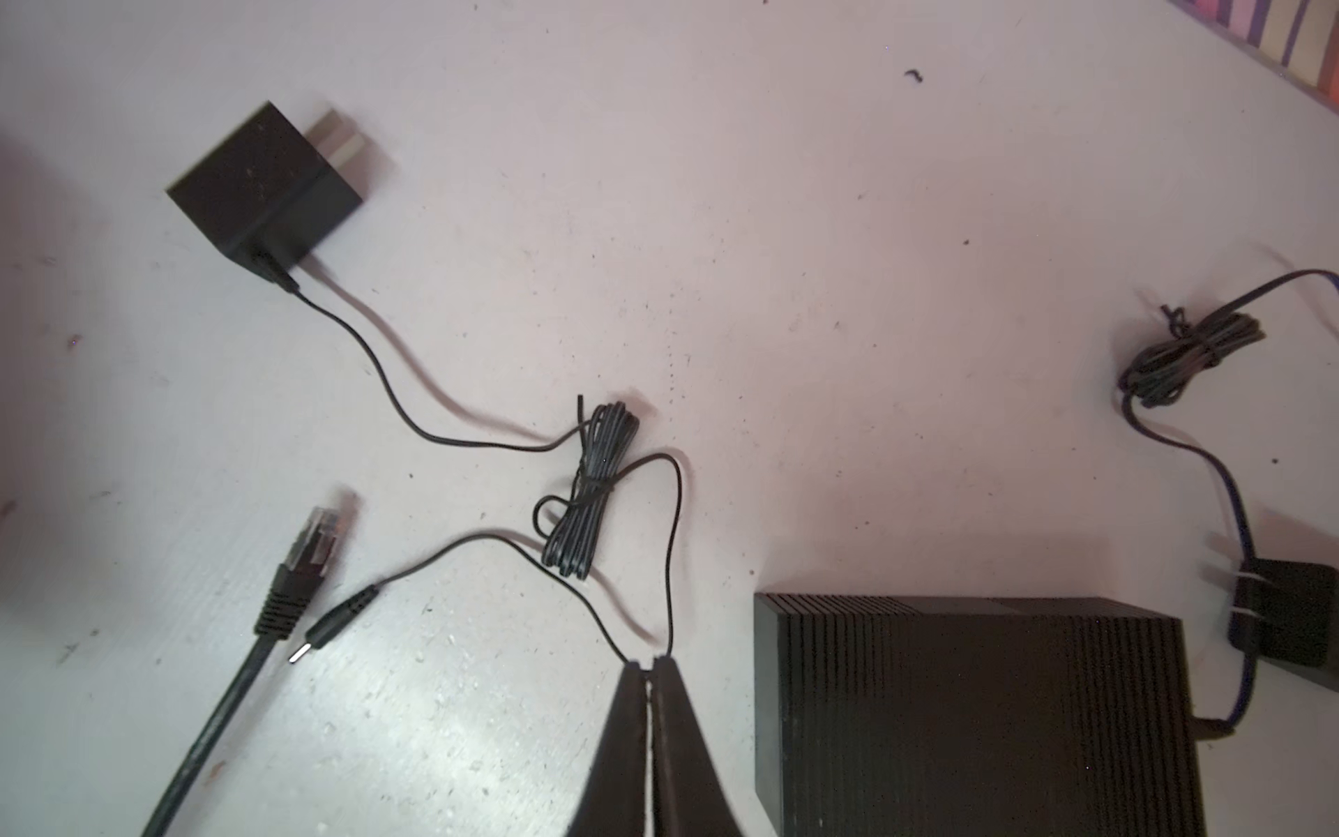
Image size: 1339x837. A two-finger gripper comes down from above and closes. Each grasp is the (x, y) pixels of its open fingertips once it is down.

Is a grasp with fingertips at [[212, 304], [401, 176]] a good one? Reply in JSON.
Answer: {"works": true}

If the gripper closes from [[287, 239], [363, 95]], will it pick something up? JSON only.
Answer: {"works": false, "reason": "finger_hits_object"}

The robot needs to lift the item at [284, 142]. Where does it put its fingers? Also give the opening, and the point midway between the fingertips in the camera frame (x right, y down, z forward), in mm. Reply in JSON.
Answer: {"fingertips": [[232, 292], [355, 146]], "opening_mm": 73, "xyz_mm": [-141, -75, 189]}

